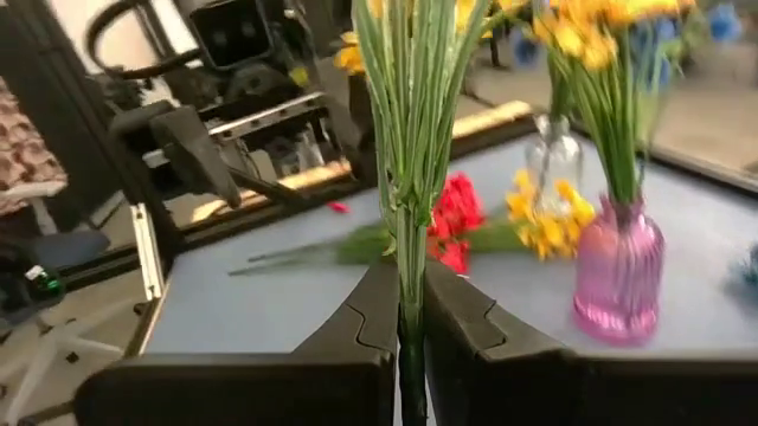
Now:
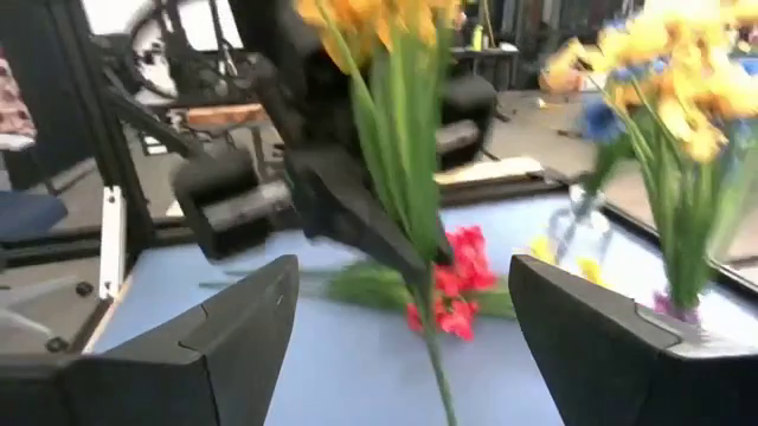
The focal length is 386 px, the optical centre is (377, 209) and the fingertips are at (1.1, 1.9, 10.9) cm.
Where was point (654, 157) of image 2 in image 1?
[571, 74]
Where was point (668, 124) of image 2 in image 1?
[565, 43]
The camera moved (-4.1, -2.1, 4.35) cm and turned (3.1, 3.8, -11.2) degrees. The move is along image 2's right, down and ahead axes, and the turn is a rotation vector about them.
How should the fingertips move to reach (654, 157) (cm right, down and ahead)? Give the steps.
Same point in image 1: (571, 74)
Lens distortion: small
Corrected for the turn = (571, 74) rotated by (-3.1, -3.8, 11.2) degrees = (557, 136)
Disparity in x = 557 - 654 = -97 px
Pixels from centre = 557 - 377 = 180 px
Depth = (focal length * move right - pixels from centre * move ahead) / disparity = (386 * (-4.1) - 180 * 4.35) / (-97) = (-1582.6 - 783) / (-97) = -2365.6 / (-97) = 24.4 cm
Right of the camera ~ 17.8 cm
Down from the camera ~ -3.3 cm
From the fingertips = (right, down, depth) - fingertips = (17.8, -3.3, 24.4) - (1.1, 1.9, 10.9) = (16.7, -5.2, 13.5) cm
Between the fingers? no
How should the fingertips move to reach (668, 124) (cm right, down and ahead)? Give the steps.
Same point in image 1: (565, 43)
Lens distortion: small
Corrected for the turn = (565, 43) rotated by (-3.1, -3.8, 11.2) degrees = (556, 107)
Disparity in x = 556 - 668 = -112 px
Pixels from centre = 556 - 377 = 179 px
Depth = (focal length * move right - pixels from centre * move ahead) / disparity = (386 * (-4.1) - 179 * 4.35) / (-112) = (-1582.6 - 778.65) / (-112) = -2361.25 / (-112) = 21.1 cm
Right of the camera ~ 16.2 cm
Down from the camera ~ -4.7 cm
From the fingertips = (right, down, depth) - fingertips = (16.2, -4.7, 21.1) - (1.1, 1.9, 10.9) = (15.1, -6.6, 10.2) cm
Between the fingers? no
